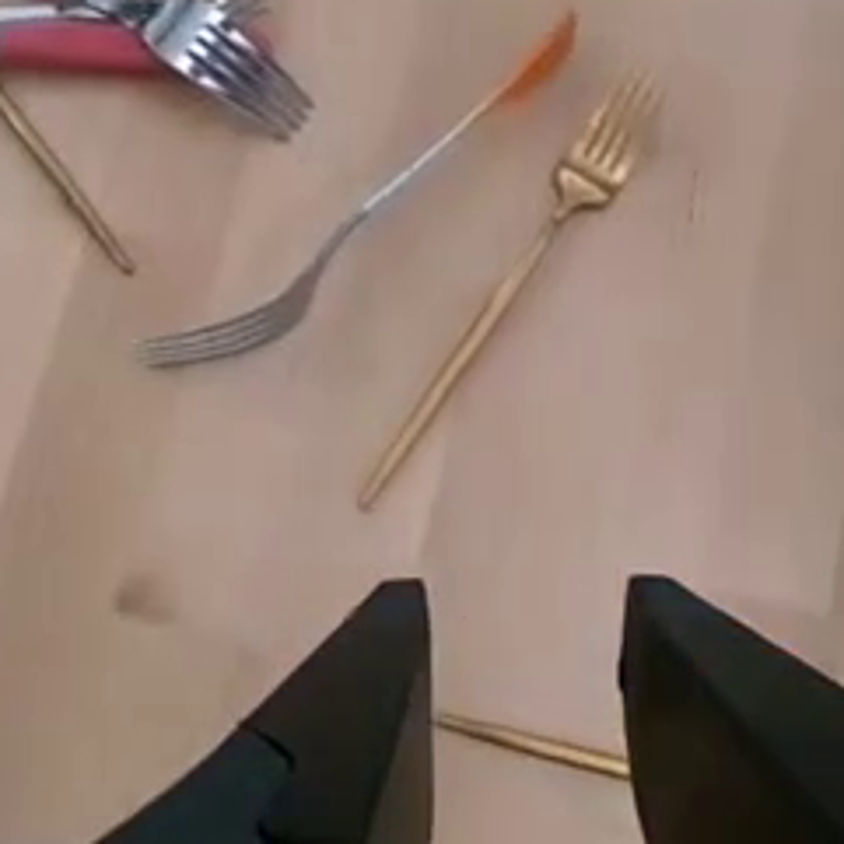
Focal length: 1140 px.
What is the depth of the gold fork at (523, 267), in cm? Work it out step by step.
Physical size ≈ 19.1 cm
Endpoints: (357, 497), (654, 89)
Size in the image = sqrt((654 - 357)^2 + (497 - 89)^2) = 505 px
Depth = focal length * physical size / size in the image = 1140 * 19.1 / 505 = 43.1 cm
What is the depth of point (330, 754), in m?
0.07
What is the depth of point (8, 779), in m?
0.36
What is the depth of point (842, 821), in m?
0.06
